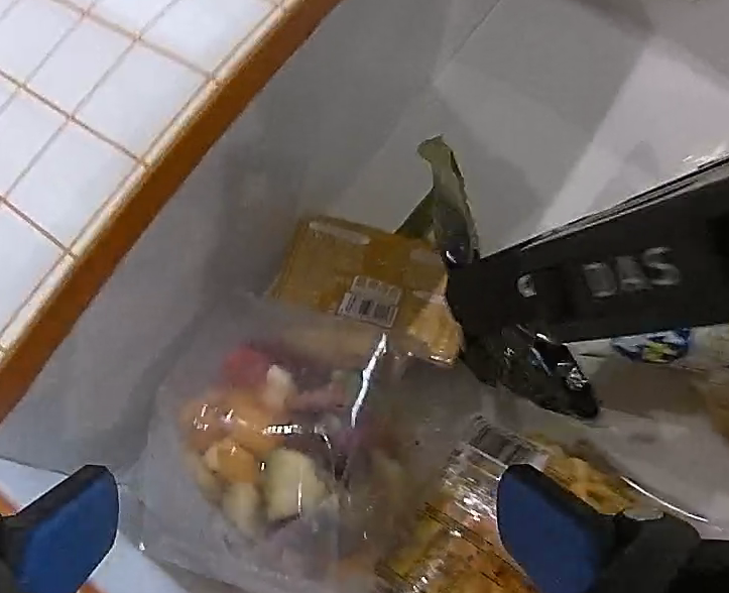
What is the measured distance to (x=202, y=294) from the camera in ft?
0.751

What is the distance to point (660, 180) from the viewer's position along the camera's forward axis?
0.285m

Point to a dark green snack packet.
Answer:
[445,199]

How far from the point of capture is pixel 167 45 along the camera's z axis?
329mm

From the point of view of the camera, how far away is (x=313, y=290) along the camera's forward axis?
0.813 ft

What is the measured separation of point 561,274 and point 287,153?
0.403 ft

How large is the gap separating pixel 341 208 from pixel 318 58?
0.262 ft

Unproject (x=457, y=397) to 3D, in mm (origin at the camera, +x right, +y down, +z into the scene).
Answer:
(31, 33, 244)

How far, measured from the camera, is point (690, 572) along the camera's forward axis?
8.7 cm

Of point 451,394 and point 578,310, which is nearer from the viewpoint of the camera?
point 578,310

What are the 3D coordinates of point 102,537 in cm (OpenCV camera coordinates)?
(-4.5, 4.2, 12.0)

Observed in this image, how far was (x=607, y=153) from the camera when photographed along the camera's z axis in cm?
29.0

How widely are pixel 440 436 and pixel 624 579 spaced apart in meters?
0.157

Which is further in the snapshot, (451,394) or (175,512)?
(451,394)

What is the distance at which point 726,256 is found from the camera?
0.329ft

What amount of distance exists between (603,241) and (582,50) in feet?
0.704

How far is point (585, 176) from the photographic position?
0.943ft

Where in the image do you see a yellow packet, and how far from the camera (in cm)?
[361, 282], 24.3 cm

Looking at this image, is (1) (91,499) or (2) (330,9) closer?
(1) (91,499)
